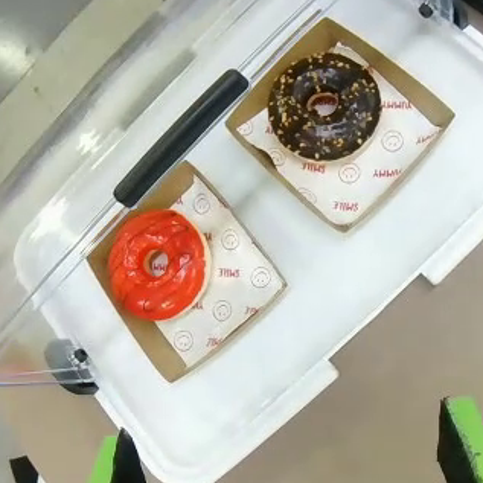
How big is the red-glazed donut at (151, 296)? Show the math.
True size ≈ 9.1 cm
Edges: (159, 211), (159, 319)
Apparent size = 319 - 211 = 108 px
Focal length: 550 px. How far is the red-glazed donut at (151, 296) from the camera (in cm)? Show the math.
Distance = focal length × true size / apparent size = 550 × 9.1 / 108 = 46.3 cm
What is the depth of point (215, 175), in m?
0.478
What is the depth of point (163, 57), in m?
0.319
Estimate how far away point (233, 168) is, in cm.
47.2
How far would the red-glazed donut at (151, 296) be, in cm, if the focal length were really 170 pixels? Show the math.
Distance = focal length × true size / apparent size = 170 × 9.1 / 108 = 14.3 cm
